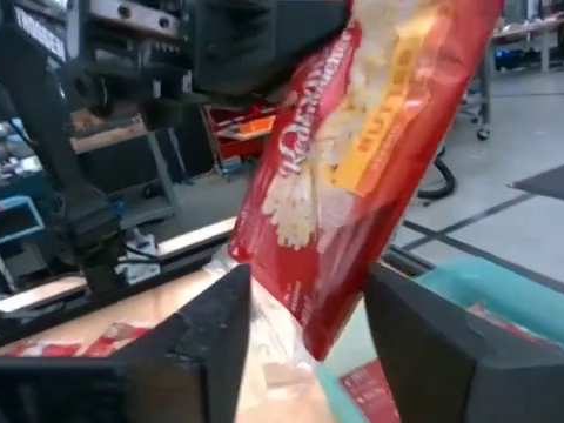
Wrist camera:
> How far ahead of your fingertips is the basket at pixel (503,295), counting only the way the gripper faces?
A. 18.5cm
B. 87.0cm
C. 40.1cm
A. 18.5cm
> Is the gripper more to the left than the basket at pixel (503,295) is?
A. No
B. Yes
B. Yes
